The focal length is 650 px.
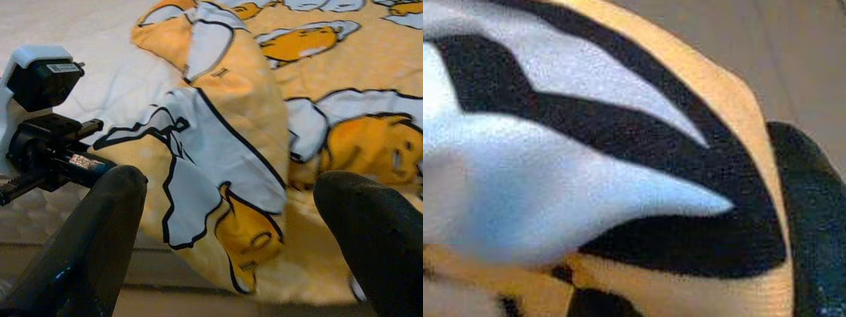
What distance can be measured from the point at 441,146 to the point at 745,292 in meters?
0.030

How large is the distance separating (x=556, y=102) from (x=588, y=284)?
0.78 inches

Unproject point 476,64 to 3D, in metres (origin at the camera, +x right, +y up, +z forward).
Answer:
(-0.015, 0.009, 0.060)

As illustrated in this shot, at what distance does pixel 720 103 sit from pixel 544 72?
1.8 centimetres

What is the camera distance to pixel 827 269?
65mm

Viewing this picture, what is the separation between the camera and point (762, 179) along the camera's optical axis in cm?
6.0

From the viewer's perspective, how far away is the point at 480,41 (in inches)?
2.45

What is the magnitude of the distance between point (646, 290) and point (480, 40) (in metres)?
0.029

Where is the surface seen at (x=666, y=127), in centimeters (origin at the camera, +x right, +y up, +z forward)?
(0.3, 0.3, 6.0)

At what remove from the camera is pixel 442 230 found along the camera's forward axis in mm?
62

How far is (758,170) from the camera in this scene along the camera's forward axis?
60mm

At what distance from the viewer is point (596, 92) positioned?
0.199 feet

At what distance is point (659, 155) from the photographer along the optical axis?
0.191ft

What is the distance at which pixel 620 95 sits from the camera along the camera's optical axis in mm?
61

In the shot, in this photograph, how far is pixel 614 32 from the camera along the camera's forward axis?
66mm

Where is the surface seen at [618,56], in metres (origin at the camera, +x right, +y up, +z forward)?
(-0.002, 0.010, 0.065)

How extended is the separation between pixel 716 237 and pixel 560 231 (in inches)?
0.56
